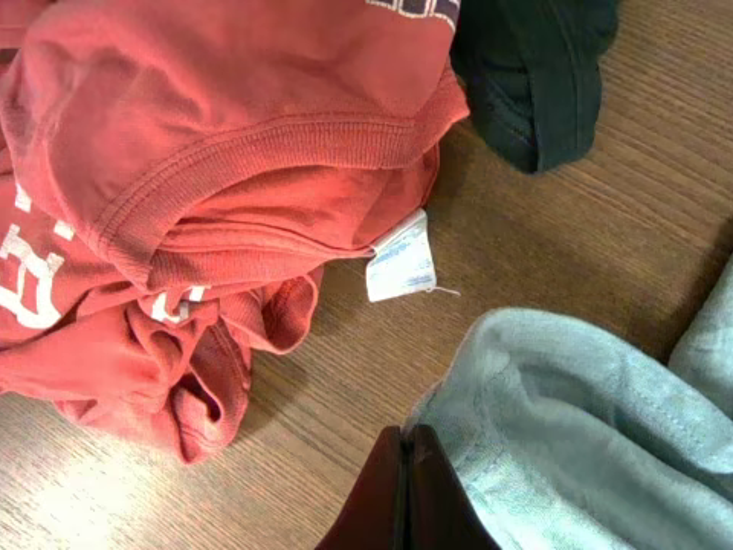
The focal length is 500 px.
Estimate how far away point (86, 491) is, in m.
0.255
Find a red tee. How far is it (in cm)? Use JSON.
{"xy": [199, 153], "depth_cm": 17.6}
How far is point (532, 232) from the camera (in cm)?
22.1
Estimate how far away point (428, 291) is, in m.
0.227
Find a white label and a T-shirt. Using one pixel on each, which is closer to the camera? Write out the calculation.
White label: pixel (400, 272), depth ≈ 22.6 cm
T-shirt: pixel (611, 443), depth ≈ 19.0 cm
Depths: 19.0 < 22.6
Closer: T-shirt
